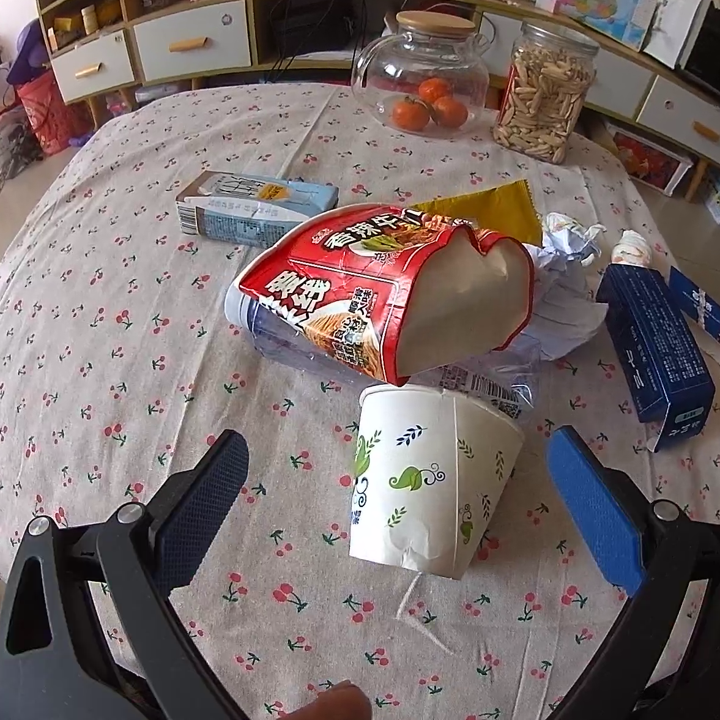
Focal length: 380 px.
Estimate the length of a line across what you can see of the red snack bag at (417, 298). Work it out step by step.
True size: about 12.9 cm
Edge pixels: (267, 249), (518, 332)
Apparent size = sqrt((518 - 267)^2 + (332 - 249)^2) = 264 px
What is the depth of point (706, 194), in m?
0.98
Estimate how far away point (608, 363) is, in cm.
24.1
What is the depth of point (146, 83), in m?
0.74
